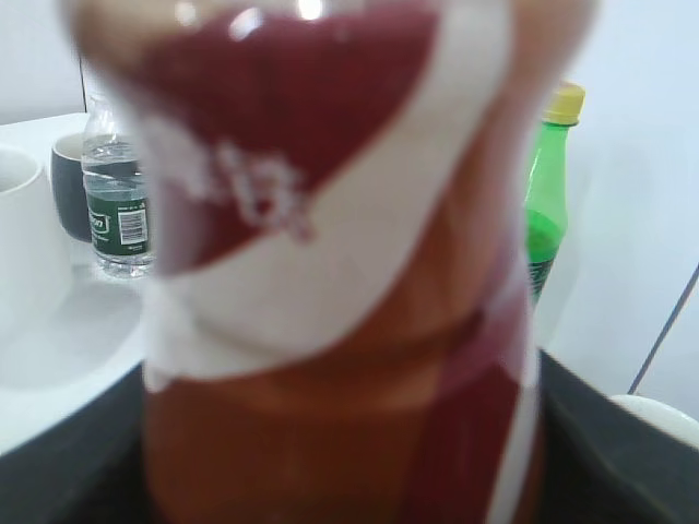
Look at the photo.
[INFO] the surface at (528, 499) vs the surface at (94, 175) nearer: the surface at (528, 499)
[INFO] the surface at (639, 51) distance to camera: 355 millimeters
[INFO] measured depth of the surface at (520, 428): 91 millimeters
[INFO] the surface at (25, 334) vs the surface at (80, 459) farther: the surface at (25, 334)
